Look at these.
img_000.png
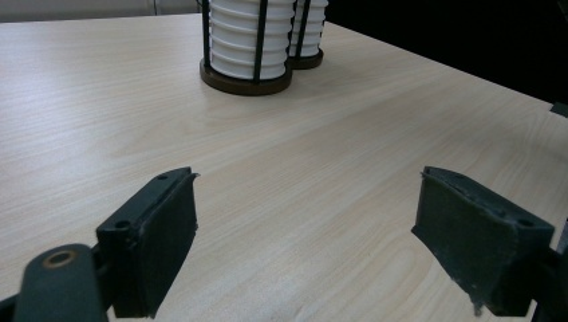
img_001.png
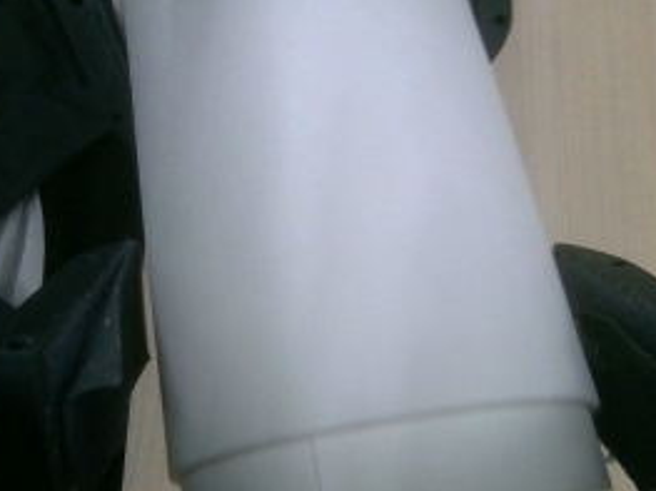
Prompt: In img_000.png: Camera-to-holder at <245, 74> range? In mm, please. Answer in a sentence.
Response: The camera is separated from the holder at <245, 74> by 299 millimetres.

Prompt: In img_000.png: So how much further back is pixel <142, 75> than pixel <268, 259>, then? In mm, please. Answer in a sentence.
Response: Relative to pixel <268, 259>, pixel <142, 75> is further back by 156 millimetres.

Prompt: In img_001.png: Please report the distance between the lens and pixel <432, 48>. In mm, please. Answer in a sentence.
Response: The depth of pixel <432, 48> is 83 millimetres.

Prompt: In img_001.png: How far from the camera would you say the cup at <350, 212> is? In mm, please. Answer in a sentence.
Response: The cup at <350, 212> sits 72 millimetres from the camera.

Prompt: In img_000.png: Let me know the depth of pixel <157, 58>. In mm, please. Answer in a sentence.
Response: Pixel <157, 58> lies at roughly 356 millimetres from the camera.

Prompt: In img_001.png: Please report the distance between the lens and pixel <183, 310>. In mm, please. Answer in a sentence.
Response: The depth of pixel <183, 310> is 75 millimetres.

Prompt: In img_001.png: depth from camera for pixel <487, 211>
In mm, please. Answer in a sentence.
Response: Pixel <487, 211> appears at a camera distance of 77 millimetres.

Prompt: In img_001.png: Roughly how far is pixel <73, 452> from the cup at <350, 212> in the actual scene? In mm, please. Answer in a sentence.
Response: Measured in 3D, the distance from pixel <73, 452> to the cup at <350, 212> is 46 millimetres.

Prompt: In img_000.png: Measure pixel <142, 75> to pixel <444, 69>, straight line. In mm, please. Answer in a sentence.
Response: A string stretched from pixel <142, 75> to pixel <444, 69> would measure 436 millimetres.

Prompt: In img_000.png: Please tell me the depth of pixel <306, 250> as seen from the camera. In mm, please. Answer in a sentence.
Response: Pixel <306, 250> sits 166 millimetres from the camera.

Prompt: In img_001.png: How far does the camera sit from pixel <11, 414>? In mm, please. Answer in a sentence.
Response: Pixel <11, 414> is at a depth of 62 millimetres.

